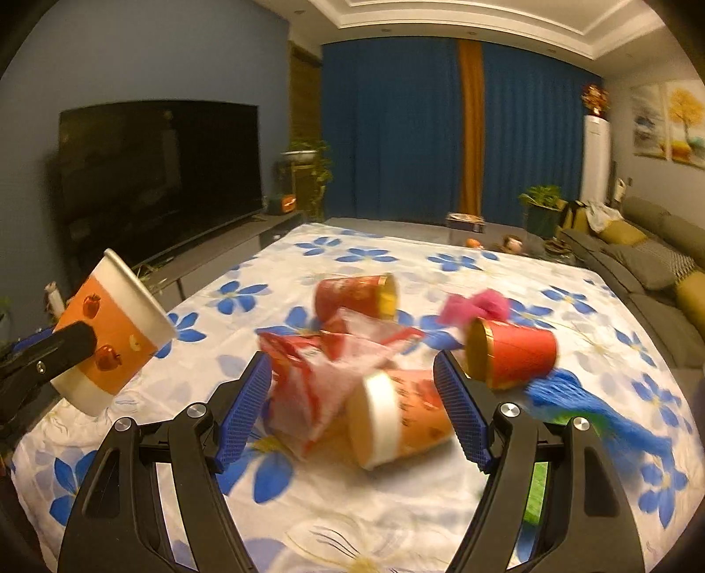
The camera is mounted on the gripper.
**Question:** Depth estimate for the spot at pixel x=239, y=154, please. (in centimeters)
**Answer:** about 160.6 centimeters

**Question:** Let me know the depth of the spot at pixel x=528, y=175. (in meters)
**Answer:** about 2.542 meters

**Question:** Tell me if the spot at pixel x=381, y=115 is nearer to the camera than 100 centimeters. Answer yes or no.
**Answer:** no

